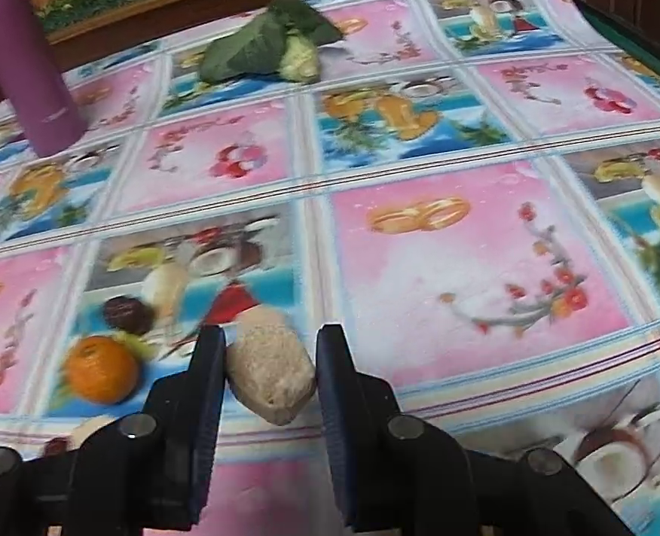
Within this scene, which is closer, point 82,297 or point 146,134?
point 82,297

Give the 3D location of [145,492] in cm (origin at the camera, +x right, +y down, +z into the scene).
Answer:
(-3.0, 3.9, 6.8)

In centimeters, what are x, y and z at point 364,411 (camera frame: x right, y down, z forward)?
(0.7, 2.8, 8.9)

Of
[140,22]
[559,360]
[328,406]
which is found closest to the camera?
[328,406]

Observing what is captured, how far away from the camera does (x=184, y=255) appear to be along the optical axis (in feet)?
0.804

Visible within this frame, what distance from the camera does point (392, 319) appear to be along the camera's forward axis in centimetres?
19.7

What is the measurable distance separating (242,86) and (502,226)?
0.947 feet

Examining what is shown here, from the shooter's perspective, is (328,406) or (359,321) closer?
(328,406)

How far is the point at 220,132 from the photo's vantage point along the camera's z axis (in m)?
0.344

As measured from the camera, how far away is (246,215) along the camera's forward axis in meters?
0.263

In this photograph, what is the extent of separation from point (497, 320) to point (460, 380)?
0.033m

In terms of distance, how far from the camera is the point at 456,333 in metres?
0.187

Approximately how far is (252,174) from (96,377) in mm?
169

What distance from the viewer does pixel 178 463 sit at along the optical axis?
2.87 inches

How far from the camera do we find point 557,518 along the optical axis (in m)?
0.060

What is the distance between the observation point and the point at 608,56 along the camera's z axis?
1.157ft

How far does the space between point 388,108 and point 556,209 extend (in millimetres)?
156

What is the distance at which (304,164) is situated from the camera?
11.43 inches

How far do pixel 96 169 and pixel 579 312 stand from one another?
355 millimetres

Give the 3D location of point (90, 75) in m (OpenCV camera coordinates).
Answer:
(-0.288, -0.232, 0.473)

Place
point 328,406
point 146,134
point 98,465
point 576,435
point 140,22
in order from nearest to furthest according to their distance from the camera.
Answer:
point 98,465, point 328,406, point 576,435, point 146,134, point 140,22

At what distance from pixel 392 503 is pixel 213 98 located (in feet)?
1.309

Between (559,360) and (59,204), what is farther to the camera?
(59,204)
